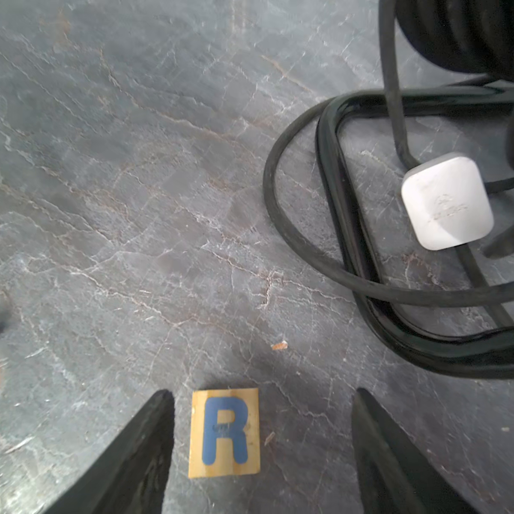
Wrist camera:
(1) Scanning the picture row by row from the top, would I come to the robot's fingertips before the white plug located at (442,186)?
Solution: No.
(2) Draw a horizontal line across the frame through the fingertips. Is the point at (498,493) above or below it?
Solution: The point at (498,493) appears below the fingertips in the frame.
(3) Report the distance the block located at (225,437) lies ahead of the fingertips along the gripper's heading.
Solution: Still 1.4 centimeters.
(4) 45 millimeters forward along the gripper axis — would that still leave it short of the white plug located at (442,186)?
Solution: yes
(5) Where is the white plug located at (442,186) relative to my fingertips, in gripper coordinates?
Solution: You'd move 10.3 centimeters to the right, 4.4 centimeters up and 10.3 centimeters forward.
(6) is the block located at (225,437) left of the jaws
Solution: yes
